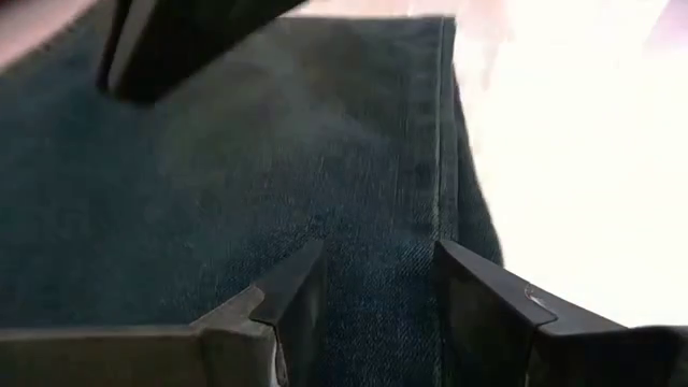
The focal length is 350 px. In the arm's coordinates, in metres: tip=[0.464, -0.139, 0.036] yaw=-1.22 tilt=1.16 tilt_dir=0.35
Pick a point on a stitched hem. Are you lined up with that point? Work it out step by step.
Stitched hem: pixel (441, 161)
Where the gripper would land if lowered straight down: (377, 275)
Offset right in the image ≈ 0.030 m
Offset up in the image ≈ 0.049 m
Image right, in the arm's axes = (cos(yaw), sin(yaw)) = (cos(-1.22), sin(-1.22)) = (0.344, -0.939)
Image up, in the arm's axes = (-sin(yaw), cos(yaw)) = (0.939, 0.344)
Move = offset right × image right + offset up × image up = 0.030 × (0.344, -0.939) + 0.049 × (0.939, 0.344) = (0.056, -0.011) m
Target = tip + move = (0.464, -0.139) + (0.056, -0.011) = (0.520, -0.150) m
Length of the move = √(0.056² + (-0.011)²) = 0.057 m
Lined up (within 0.02 m)? 0.057 ≥ 0.02, so no
